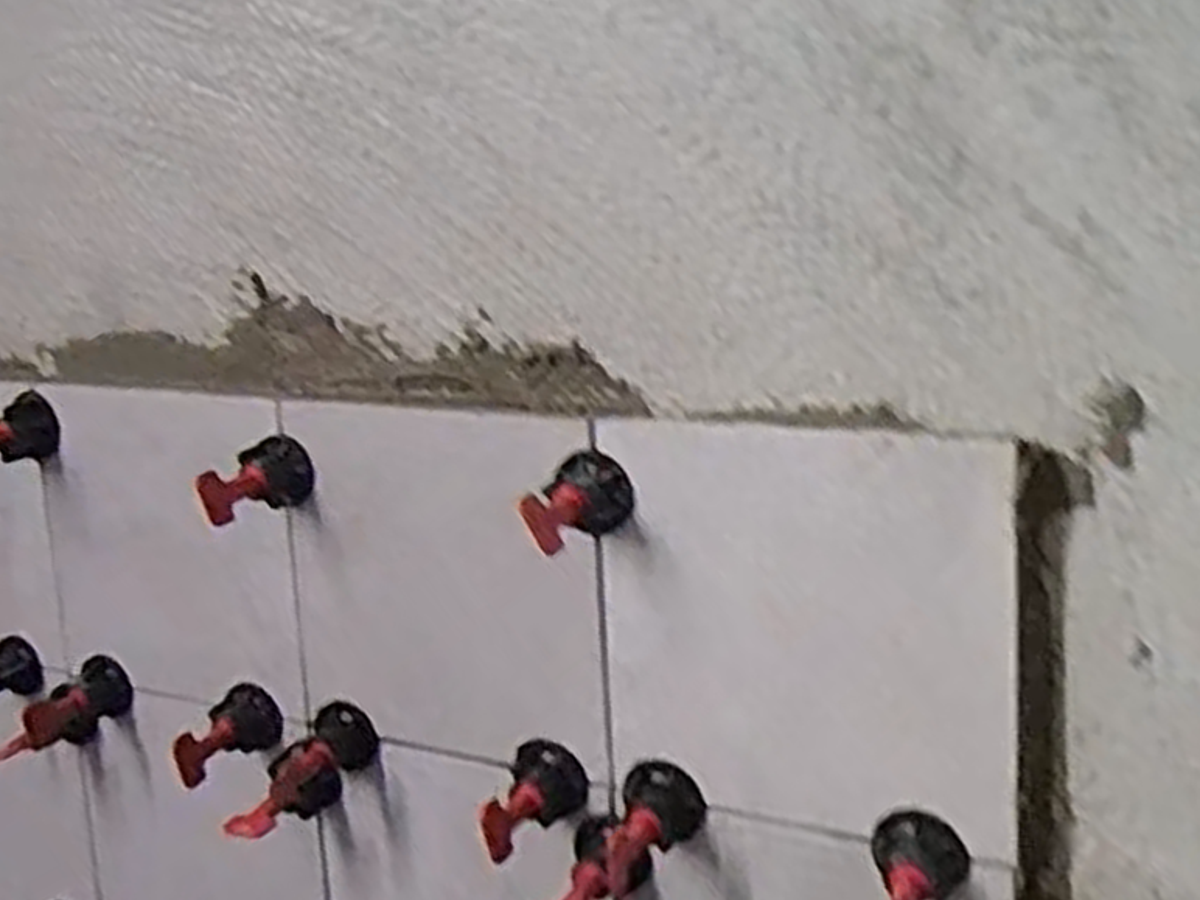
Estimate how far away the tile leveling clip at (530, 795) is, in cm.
47.7
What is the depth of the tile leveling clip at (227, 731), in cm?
54.9
